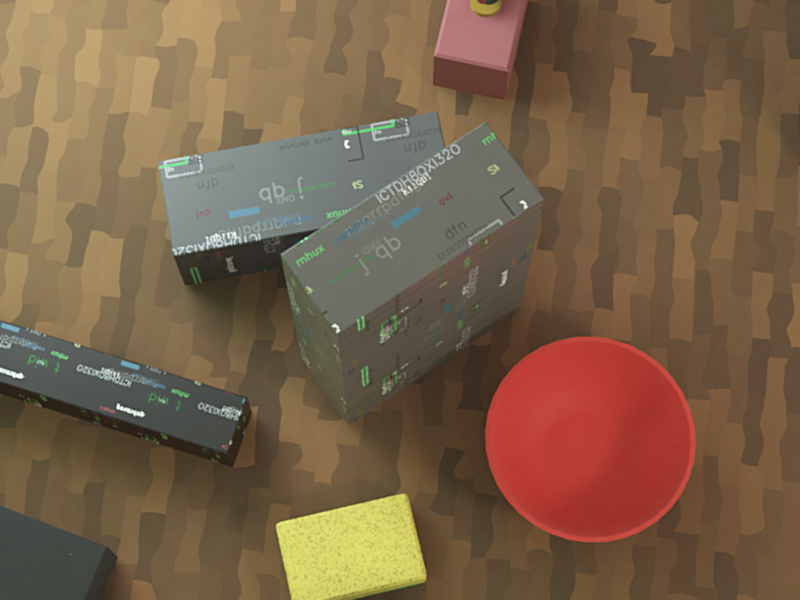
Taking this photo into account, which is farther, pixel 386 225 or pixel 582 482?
pixel 582 482

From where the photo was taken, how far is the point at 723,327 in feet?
4.094

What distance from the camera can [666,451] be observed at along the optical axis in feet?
3.935

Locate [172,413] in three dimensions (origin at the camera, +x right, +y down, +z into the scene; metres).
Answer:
(-0.149, 0.075, 1.184)

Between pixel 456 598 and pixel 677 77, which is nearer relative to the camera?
pixel 456 598

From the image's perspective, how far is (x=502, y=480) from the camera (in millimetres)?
1174

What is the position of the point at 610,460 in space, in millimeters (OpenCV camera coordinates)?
(142, 108, 1216)

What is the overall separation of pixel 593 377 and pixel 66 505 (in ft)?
1.198

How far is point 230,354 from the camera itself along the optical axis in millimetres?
1242

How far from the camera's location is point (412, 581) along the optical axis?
117.3cm

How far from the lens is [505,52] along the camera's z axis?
1.250m

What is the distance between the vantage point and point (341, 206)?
47.38 inches

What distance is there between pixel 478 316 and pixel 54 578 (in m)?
0.322

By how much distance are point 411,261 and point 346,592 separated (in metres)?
0.260

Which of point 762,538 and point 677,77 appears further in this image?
point 677,77

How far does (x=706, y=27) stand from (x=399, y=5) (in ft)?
0.736

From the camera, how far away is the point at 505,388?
1.187 meters
